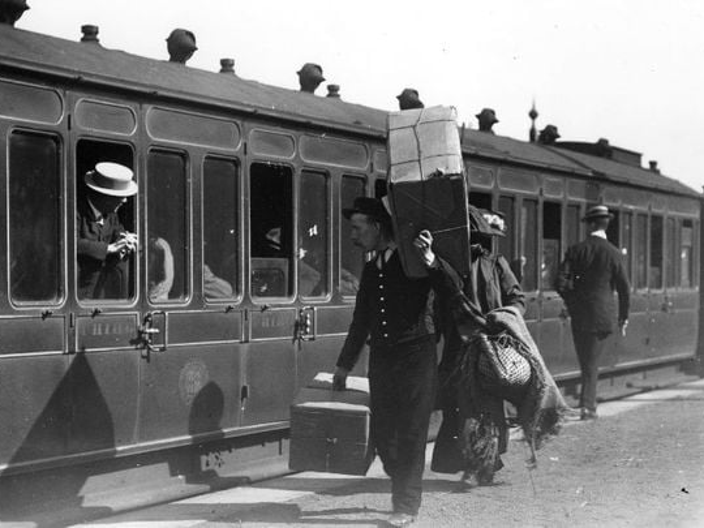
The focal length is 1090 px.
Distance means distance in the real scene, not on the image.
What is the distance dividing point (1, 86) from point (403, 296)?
8.22ft

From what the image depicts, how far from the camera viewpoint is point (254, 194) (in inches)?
305

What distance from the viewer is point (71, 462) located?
6.17m

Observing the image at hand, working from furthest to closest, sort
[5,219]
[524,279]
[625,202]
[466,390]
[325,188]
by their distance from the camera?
[625,202] > [524,279] > [325,188] > [466,390] > [5,219]

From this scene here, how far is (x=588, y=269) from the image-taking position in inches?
434

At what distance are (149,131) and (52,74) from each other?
86 cm

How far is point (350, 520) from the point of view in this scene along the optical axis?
6.28 meters

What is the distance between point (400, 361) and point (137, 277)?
5.68ft

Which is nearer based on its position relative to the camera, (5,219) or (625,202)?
(5,219)

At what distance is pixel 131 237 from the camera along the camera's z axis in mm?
6626

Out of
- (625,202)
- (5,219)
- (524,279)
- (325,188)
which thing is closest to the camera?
(5,219)

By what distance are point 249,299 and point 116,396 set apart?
1445mm

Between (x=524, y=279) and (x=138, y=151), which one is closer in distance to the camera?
(x=138, y=151)

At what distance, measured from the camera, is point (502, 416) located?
7172 mm

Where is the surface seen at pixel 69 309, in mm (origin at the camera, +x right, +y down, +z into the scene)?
(-1602, 259, 6185)

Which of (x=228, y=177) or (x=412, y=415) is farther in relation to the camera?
(x=228, y=177)

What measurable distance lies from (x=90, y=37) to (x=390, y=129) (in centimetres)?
267

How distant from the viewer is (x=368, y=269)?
255 inches

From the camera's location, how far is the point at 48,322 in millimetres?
6041

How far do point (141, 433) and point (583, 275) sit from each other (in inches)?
227

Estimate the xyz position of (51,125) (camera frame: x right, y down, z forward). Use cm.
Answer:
(-169, -78, 615)

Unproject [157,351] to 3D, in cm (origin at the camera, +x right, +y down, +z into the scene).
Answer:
(-122, 55, 681)

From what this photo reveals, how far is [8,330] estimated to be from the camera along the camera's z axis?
578 cm
